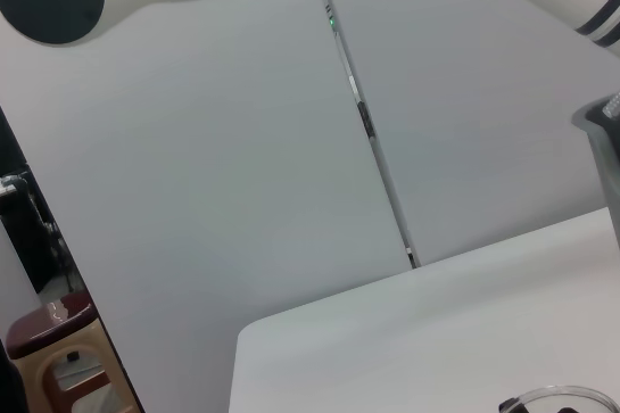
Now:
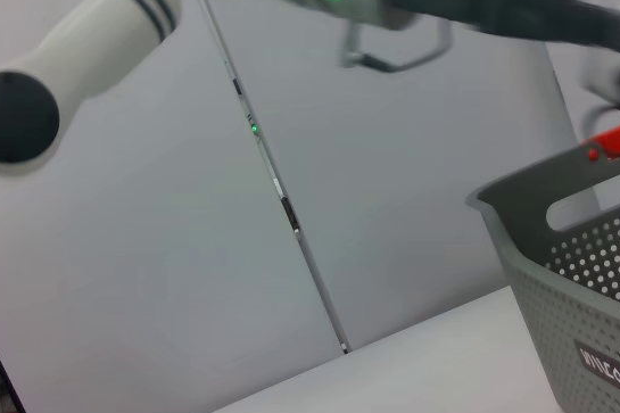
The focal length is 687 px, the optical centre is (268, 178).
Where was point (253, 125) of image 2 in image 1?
[330, 18]
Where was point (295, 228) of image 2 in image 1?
[370, 135]
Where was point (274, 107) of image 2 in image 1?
[357, 0]
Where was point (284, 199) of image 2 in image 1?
[361, 104]
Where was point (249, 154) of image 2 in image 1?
[326, 52]
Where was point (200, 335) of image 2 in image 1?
[265, 237]
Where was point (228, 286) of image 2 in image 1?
[295, 190]
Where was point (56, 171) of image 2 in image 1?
[123, 60]
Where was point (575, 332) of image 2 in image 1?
out of view
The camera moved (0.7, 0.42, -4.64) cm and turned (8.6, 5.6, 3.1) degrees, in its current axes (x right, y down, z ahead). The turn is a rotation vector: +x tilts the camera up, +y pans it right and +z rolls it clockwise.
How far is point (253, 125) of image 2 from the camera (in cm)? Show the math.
Match in image 1: (330, 18)
Lens distortion: small
Without the rotation = (330, 18) rotated by (-8.6, -5.6, -3.1) degrees = (256, 123)
Parallax in x = 256 - 253 = 3 px, too small to triangulate
Depth ≈ 81.9 cm
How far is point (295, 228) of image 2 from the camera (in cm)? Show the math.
Match in image 1: (370, 135)
Lens distortion: small
Without the rotation = (370, 135) rotated by (-8.6, -5.6, -3.1) degrees = (302, 235)
Parallax in x = 302 - 295 = 7 px, too small to triangulate
Depth ≈ 83.7 cm
